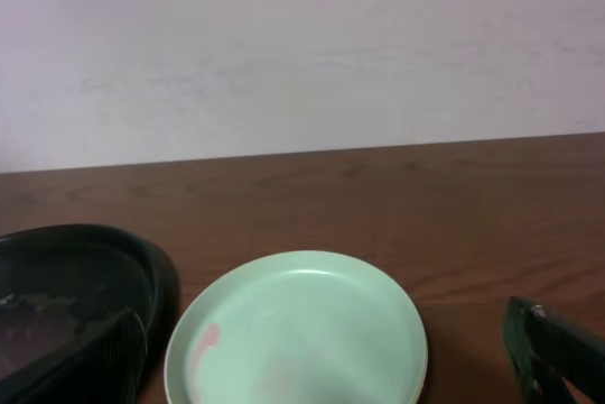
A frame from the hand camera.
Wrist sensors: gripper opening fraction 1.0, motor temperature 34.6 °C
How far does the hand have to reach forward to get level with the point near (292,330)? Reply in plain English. That'd be 6.1 inches.
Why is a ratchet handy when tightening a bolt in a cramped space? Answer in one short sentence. It lets you keep turning the bolt without taking the tool off to reposition it.
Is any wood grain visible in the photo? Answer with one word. Yes
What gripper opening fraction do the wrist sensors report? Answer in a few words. 1.0
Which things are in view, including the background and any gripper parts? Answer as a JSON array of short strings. ["pale green plate", "black round dish or pan", "brown wooden surface", "pale wall", "dark gripper fingers"]
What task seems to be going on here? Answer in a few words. Reaching toward dishware with a gripper
